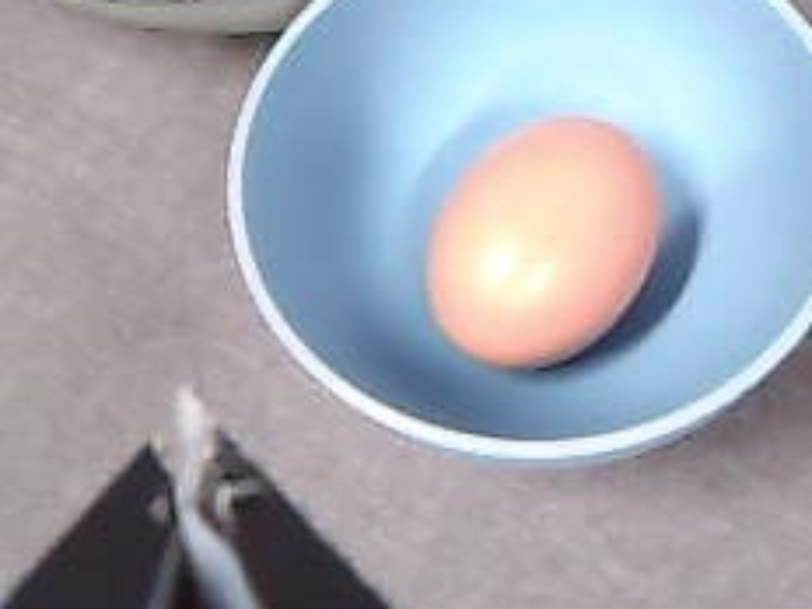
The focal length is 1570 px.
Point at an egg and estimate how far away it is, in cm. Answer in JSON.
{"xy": [551, 229], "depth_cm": 32.0}
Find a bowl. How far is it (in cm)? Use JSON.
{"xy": [495, 22], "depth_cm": 35.4}
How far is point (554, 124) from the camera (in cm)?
33.6
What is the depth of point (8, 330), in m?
0.38
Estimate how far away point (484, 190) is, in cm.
32.8
